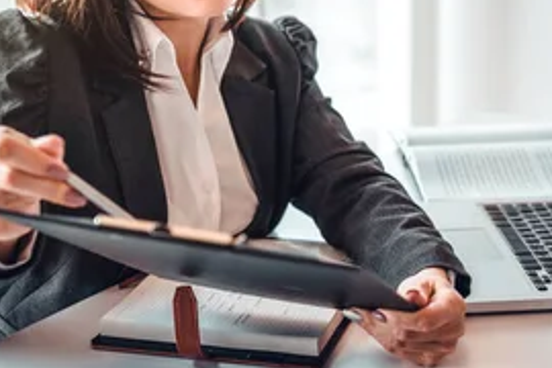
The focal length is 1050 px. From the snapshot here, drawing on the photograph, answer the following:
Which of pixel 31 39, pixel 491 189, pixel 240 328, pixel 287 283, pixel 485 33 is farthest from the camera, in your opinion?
pixel 485 33

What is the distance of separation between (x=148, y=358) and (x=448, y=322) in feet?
1.00

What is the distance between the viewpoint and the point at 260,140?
149cm

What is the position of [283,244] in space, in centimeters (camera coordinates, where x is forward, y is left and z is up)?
(121, -1, -7)

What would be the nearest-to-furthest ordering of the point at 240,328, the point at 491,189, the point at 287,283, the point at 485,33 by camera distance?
1. the point at 287,283
2. the point at 240,328
3. the point at 491,189
4. the point at 485,33

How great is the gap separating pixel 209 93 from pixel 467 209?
0.40 meters

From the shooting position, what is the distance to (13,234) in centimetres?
104

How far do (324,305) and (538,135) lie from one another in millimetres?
966

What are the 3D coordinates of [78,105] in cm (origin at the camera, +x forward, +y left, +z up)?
(133, 24, 10)

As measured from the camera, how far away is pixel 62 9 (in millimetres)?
1384

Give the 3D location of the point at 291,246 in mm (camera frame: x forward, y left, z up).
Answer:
(1270, -19, -76)

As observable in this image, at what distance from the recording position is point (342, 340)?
109cm

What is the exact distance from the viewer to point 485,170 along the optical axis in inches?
65.9

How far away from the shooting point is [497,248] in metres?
1.31

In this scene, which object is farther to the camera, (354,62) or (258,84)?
(354,62)

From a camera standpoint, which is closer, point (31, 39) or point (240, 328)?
point (240, 328)

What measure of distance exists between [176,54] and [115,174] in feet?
0.69

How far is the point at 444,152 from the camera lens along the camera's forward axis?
177 cm

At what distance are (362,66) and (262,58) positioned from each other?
271 centimetres

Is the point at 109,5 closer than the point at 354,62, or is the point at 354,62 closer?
the point at 109,5

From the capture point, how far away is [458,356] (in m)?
1.04

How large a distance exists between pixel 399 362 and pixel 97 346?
314 mm

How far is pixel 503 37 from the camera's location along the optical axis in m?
3.78
